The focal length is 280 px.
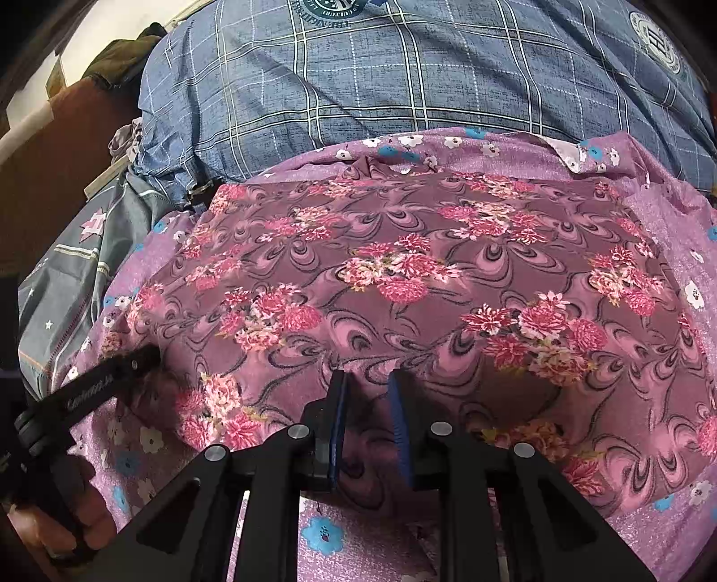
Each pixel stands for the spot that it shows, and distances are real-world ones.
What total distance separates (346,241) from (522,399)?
0.515 feet

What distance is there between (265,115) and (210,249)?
0.240 metres

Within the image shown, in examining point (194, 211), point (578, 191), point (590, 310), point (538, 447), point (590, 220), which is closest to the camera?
point (538, 447)

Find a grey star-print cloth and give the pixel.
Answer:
[67,269]

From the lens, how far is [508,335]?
124 mm

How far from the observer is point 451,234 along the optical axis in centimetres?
18.2

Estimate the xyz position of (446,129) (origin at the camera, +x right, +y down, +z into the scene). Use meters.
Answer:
(0.099, -0.208, 0.267)

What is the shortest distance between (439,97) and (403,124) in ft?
0.204

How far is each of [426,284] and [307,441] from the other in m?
0.112

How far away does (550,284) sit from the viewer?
13.4 centimetres

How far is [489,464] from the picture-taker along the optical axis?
6.4cm

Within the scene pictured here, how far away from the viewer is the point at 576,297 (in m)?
0.122

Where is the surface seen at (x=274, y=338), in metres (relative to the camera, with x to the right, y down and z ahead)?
(-0.050, 0.019, 0.150)

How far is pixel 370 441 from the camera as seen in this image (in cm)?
10.8

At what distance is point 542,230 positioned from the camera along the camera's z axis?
165mm

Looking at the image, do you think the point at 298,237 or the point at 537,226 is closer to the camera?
the point at 537,226

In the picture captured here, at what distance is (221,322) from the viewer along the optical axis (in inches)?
6.68

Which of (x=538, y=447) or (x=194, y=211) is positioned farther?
(x=194, y=211)
